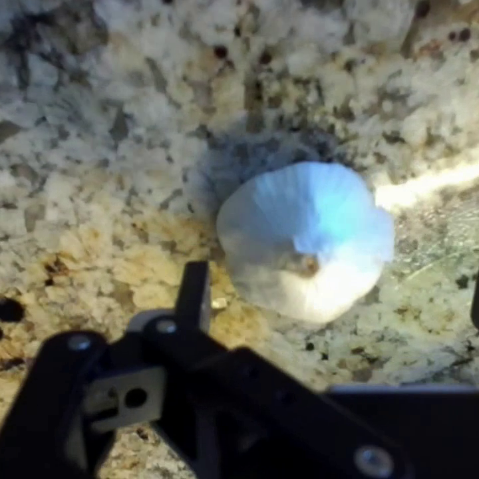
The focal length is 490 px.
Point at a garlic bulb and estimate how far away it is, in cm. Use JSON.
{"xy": [305, 228], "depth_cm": 15.1}
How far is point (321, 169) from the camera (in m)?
0.164
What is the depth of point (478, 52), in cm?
16.1
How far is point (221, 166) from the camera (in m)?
0.180
